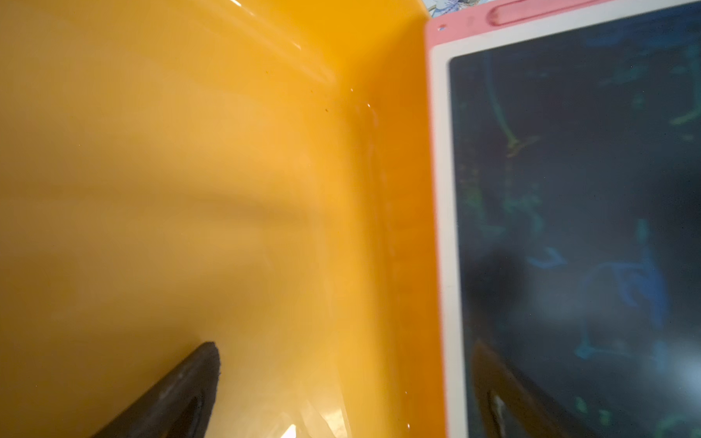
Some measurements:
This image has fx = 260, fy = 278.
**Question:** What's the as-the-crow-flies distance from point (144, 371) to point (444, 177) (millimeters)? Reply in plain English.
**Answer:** I get 142 millimeters.

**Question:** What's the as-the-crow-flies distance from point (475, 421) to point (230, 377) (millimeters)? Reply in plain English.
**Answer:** I get 114 millimeters.

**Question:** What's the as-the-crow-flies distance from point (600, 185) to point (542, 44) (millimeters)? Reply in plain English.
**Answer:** I get 66 millimeters.

